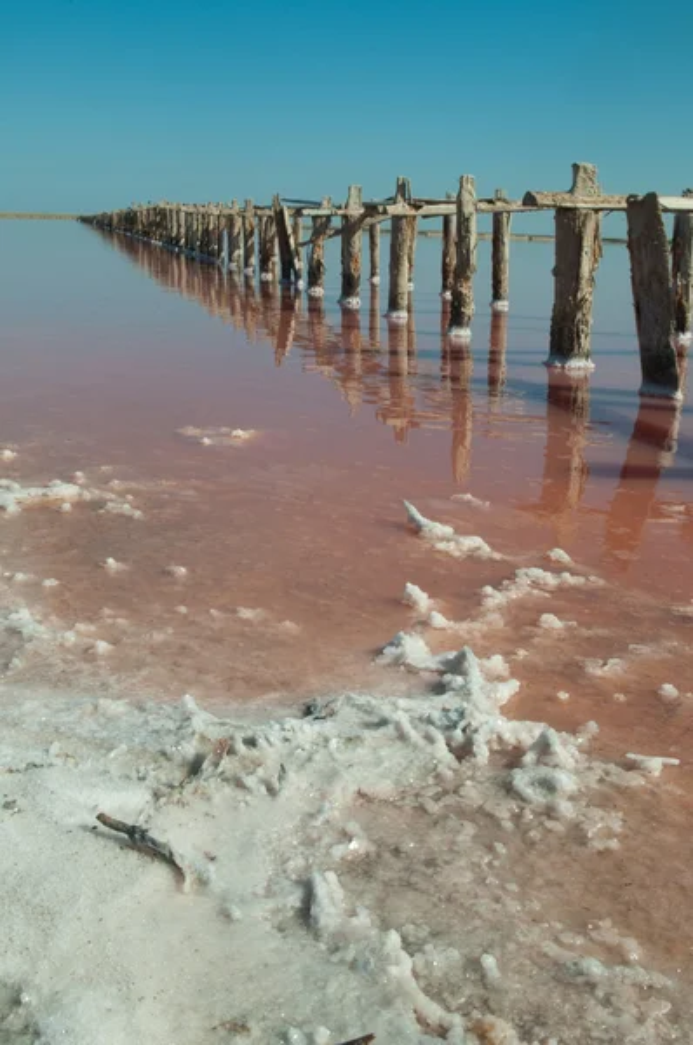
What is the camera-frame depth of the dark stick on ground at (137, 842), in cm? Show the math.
Edge pixels: (97, 814), (185, 871)
Physical size parallel to the image plane ≈ 23.3 cm
Size in pixels = √((185 − 97)² + (871 − 814)²) = 105 px
Focal length ≈ 910 px
Depth = focal length × physical size ÷ size in pixels = 910 × 23.3 ÷ 105 = 201.9 cm
